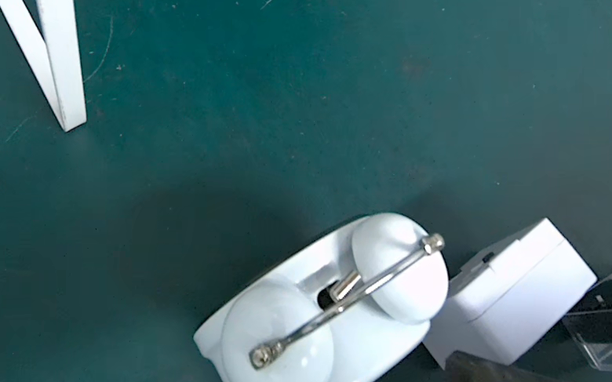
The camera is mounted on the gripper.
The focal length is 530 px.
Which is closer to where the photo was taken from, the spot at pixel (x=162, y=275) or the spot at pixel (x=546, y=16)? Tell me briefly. the spot at pixel (x=162, y=275)
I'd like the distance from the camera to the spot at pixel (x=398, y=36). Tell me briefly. Its depth is about 32.8 cm.
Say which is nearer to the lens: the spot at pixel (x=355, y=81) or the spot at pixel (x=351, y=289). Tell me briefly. The spot at pixel (x=351, y=289) is in front.
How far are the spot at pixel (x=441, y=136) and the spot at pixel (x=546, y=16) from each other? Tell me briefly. Estimated: 12.2 cm.
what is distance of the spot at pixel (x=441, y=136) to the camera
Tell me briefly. Somewhere near 32.0 cm.
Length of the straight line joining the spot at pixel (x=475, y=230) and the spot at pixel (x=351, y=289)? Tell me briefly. Approximately 14.8 cm.
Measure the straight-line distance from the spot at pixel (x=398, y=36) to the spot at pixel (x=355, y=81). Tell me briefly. Just about 4.3 cm.
